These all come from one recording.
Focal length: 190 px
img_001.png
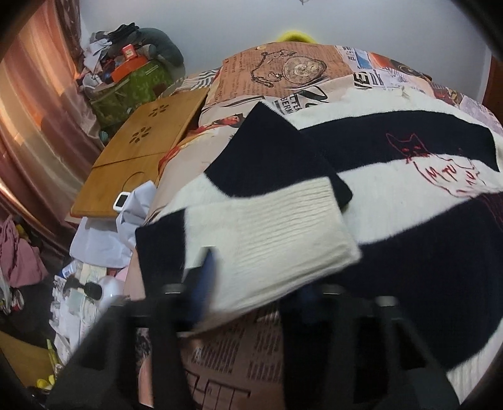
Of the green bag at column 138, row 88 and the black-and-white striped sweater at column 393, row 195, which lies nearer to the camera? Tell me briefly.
The black-and-white striped sweater, I think.

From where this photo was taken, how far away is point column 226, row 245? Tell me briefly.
About 126mm from the camera.

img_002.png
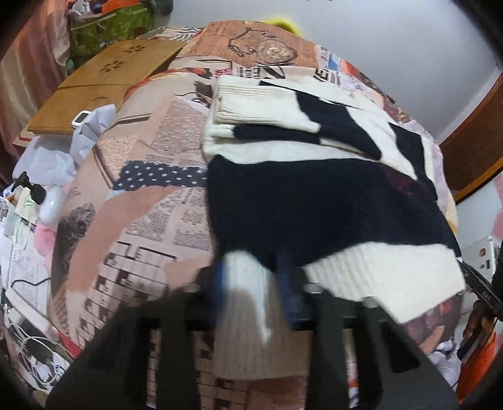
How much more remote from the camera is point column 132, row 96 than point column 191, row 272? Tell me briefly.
Around 105mm deeper.

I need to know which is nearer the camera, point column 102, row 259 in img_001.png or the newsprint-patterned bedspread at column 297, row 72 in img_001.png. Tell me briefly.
Pretty sure it's point column 102, row 259 in img_001.png.

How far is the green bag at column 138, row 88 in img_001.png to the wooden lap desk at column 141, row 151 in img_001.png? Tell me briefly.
My estimate is 943mm.

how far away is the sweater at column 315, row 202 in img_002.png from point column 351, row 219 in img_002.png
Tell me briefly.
approx 30mm

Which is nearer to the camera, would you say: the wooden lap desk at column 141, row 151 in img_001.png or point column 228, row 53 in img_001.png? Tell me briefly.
The wooden lap desk at column 141, row 151 in img_001.png is nearer.

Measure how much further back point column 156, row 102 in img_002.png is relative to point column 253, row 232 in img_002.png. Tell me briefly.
Point column 156, row 102 in img_002.png is farther by 92mm.

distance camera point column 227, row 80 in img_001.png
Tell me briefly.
Around 487mm.

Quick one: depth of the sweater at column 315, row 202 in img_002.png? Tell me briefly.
Roughly 135mm.

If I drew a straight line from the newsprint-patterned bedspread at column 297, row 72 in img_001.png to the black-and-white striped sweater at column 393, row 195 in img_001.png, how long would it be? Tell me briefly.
Around 486mm.

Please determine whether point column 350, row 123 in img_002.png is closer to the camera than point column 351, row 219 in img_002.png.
No.

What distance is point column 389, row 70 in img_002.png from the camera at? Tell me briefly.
1038mm or so.

